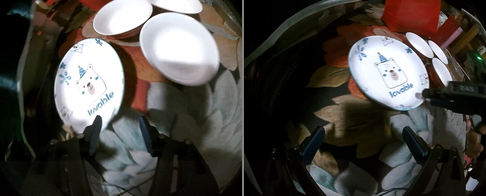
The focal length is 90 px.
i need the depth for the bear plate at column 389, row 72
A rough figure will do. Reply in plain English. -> Looking through the camera, the bear plate at column 389, row 72 is about 0.20m away.
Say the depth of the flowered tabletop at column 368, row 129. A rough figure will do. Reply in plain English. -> The flowered tabletop at column 368, row 129 appears at a camera distance of 0.16m.
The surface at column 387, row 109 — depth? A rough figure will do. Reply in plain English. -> From the lens, the surface at column 387, row 109 is about 0.18m away.
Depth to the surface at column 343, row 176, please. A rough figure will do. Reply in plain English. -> From the lens, the surface at column 343, row 176 is about 0.13m away.
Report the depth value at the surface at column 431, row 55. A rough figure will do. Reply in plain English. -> The surface at column 431, row 55 is at a depth of 0.21m.
